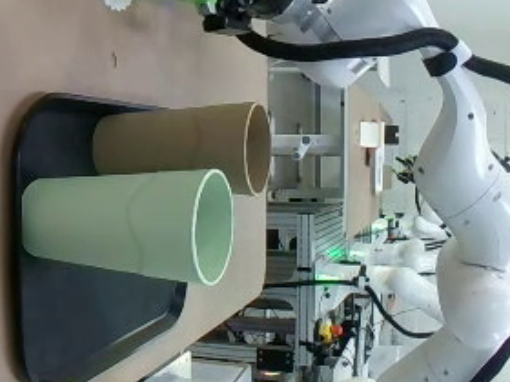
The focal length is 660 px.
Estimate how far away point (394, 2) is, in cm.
68.4
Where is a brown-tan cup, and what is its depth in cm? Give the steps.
Position in the image: (203, 137)
Edges: (93, 148), (270, 148)
Size in pixels = 270 - 93 = 177 px
Real size ~ 16.3 cm
Depth = focal length * real size / size in pixels = 660 * 16.3 / 177 = 60.8 cm
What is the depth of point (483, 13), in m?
4.308
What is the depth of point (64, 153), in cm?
55.9
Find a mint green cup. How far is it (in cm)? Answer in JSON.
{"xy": [163, 226], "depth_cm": 43.5}
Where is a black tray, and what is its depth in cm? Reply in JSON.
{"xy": [82, 317], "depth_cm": 60.6}
